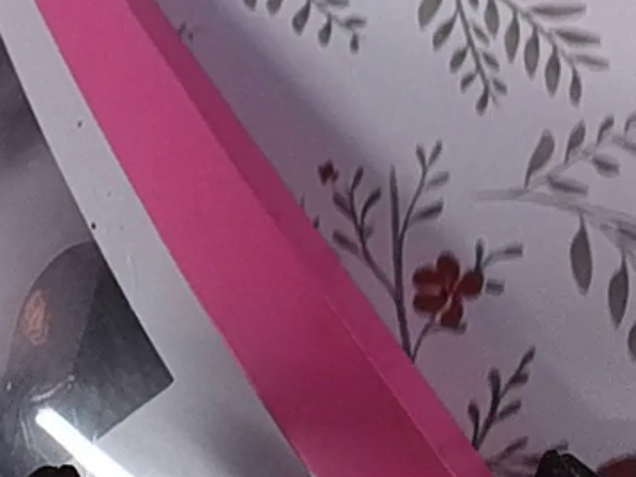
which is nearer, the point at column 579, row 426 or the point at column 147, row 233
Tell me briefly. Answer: It looks like the point at column 579, row 426 is nearer.
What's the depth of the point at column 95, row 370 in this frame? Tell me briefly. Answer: That's 13.6 centimeters.
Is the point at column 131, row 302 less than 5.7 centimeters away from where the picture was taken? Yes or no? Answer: No.
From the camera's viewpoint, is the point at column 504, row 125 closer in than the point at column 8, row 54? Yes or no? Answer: Yes.
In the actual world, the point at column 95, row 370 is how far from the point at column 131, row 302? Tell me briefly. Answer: roughly 2.0 centimeters
